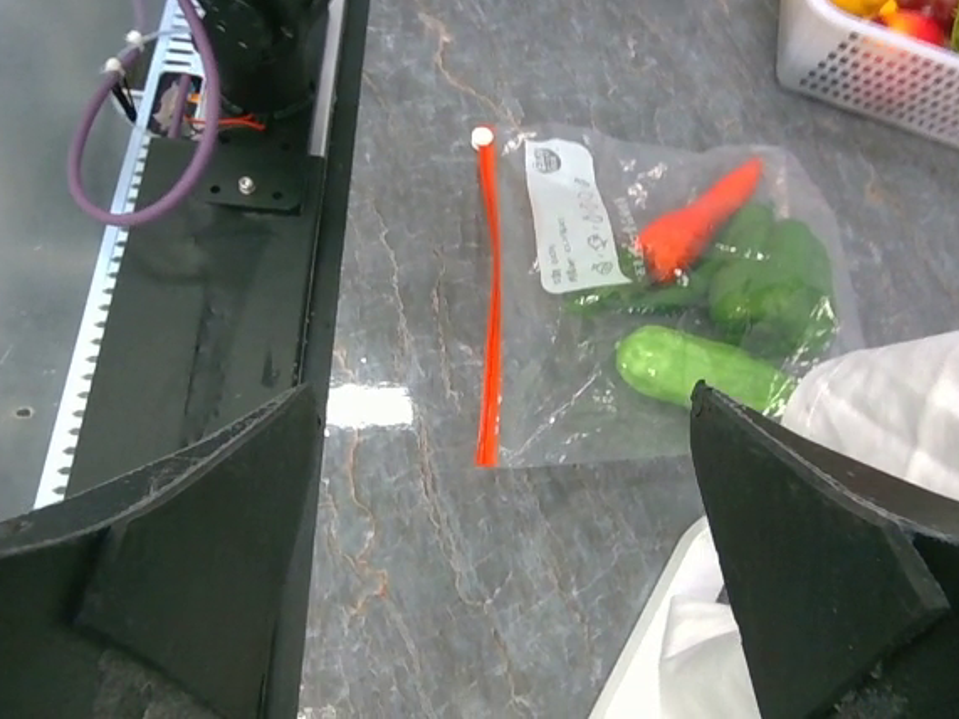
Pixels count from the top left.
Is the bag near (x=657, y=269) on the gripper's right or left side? right
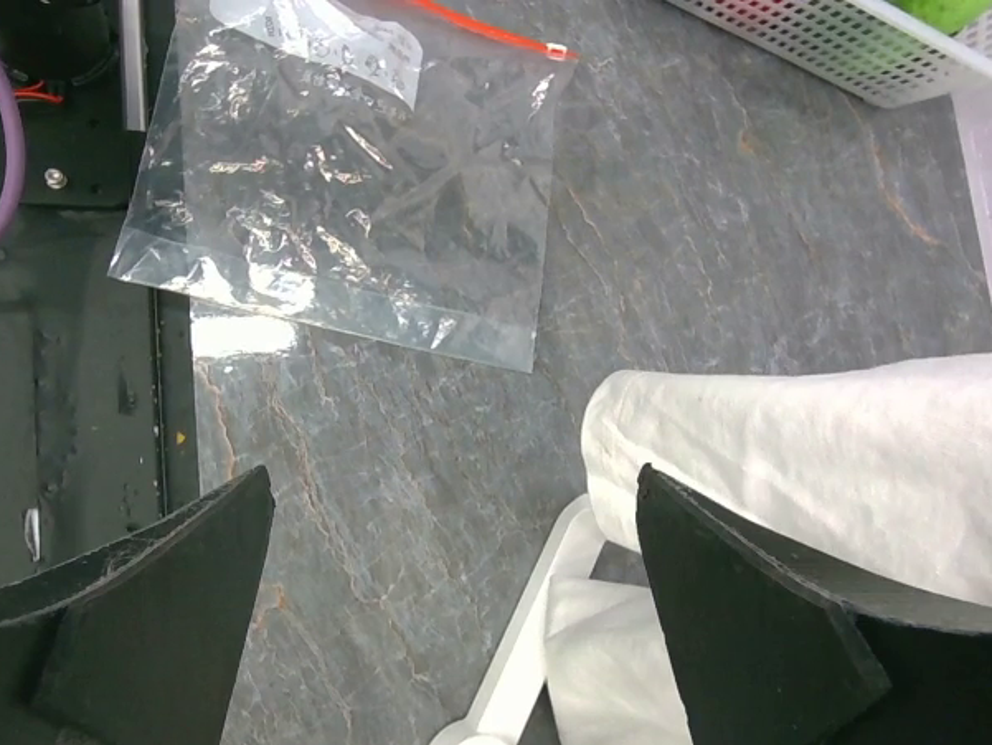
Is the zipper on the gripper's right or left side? right
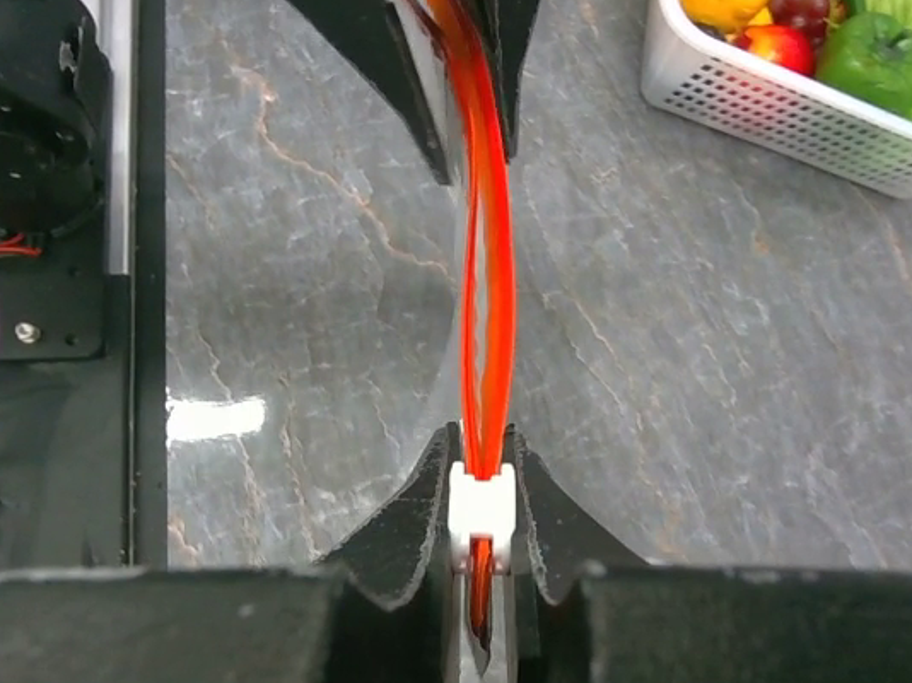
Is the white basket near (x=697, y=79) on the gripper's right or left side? right
